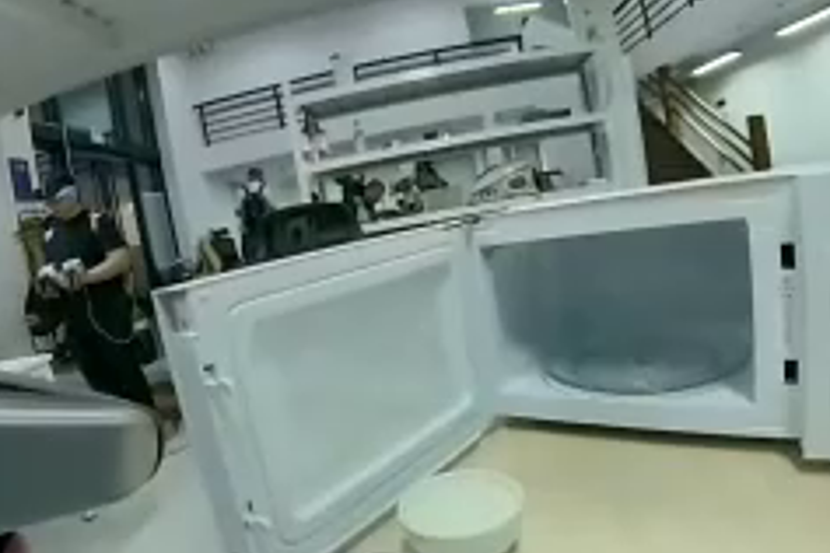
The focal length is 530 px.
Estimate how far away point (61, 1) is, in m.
2.896
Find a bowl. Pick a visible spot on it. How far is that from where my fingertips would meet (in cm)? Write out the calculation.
Where the fingertips would meet: pixel (337, 544), depth ~ 10.7 cm
Bowl: pixel (460, 516), depth ~ 40.2 cm
Ahead = object depth - fingertip depth = 40.2 - 10.7 = 29.5 cm
Right of the fingertips ~ 7.9 cm
Down from the fingertips ~ 12.3 cm
Total distance = sqrt(ahead**2 + right**2 + down**2) = sqrt(29.5**2 + 7.9**2 + 12.3**2) = 32.9 cm
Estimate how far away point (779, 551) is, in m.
0.310
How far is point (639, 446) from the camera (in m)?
0.517
